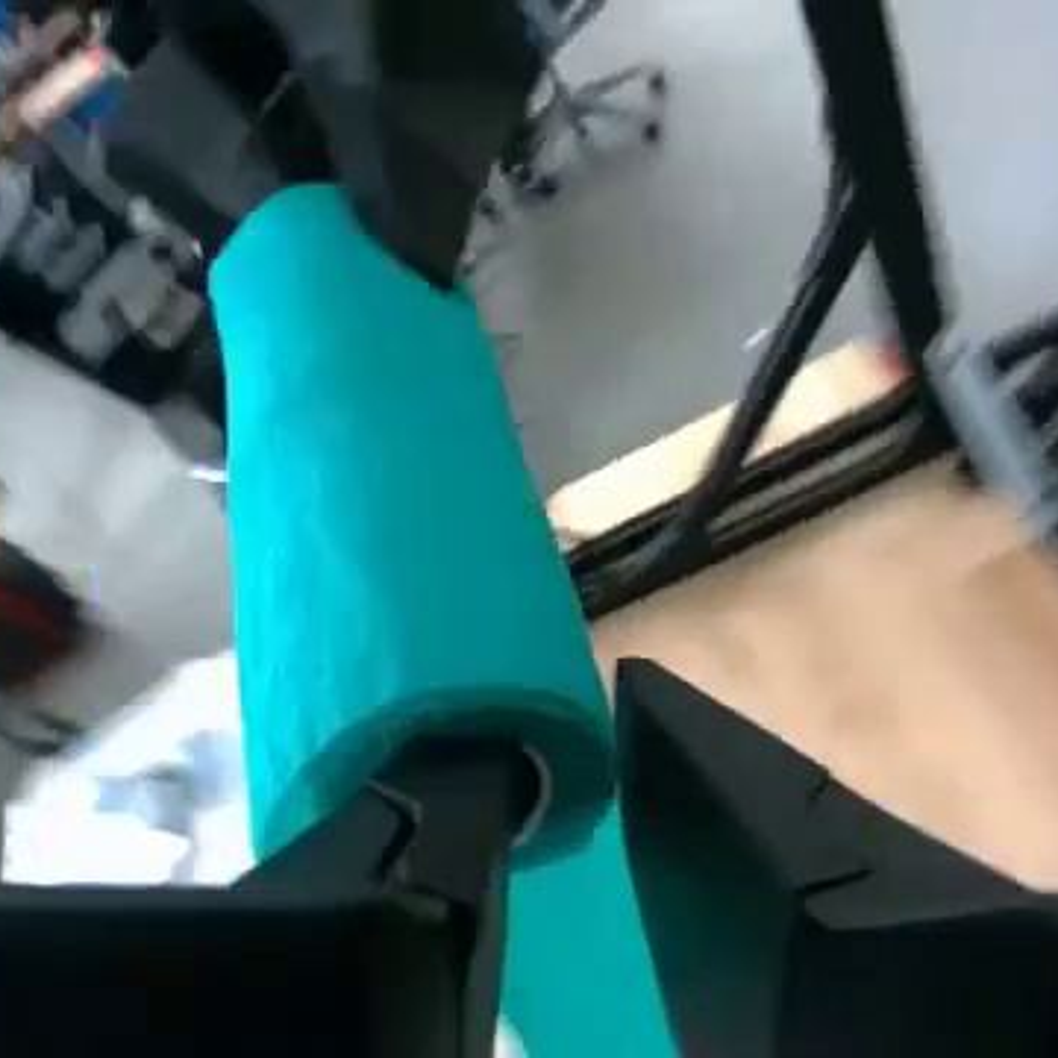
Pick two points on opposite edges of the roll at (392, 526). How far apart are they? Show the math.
Real size ≈ 3.9 cm
Edge pixels: (227, 540), (541, 514)
Size in pixels = sqrt((541 - 227)^2 + (540 - 514)^2) = 315 px
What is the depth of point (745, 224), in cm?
246.1
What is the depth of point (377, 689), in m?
0.09
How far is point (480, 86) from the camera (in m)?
0.18
